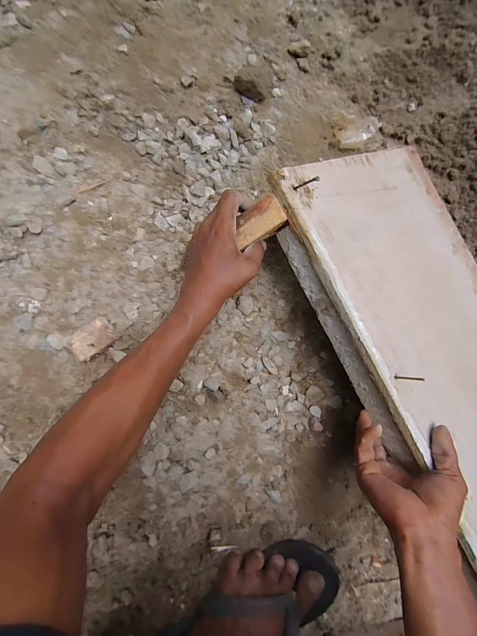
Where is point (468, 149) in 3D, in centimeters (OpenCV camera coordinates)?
(40.4, -29.4, 48.7)

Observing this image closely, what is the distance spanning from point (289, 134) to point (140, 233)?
0.31 meters

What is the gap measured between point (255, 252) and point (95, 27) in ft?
1.59

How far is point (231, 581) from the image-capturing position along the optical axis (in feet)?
1.14

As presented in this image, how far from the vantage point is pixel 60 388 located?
0.38 meters

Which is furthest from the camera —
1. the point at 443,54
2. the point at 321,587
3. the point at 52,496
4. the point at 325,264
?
the point at 443,54

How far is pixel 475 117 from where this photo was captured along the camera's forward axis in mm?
482

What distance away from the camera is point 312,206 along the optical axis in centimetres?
32.0

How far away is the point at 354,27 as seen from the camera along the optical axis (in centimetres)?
50.7

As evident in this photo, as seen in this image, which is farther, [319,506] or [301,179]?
[319,506]

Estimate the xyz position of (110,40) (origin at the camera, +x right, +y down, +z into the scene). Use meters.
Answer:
(-0.205, -0.447, 0.466)

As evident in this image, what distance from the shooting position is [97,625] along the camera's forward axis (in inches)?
14.99

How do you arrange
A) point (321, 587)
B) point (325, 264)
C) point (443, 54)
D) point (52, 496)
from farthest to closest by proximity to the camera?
point (443, 54) → point (321, 587) → point (325, 264) → point (52, 496)

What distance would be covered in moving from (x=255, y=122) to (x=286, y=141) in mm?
60

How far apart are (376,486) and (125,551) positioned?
32.8 cm

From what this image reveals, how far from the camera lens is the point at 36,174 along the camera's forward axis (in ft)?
1.45

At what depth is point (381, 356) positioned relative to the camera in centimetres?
30.8

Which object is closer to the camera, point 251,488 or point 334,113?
point 251,488

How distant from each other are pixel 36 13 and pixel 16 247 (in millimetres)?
398

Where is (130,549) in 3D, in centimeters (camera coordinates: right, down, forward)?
(-13.9, 30.0, 36.8)

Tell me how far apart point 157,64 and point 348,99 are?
327mm

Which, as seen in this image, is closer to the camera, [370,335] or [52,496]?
[52,496]

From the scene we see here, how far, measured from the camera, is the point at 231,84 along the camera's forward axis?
19.00 inches
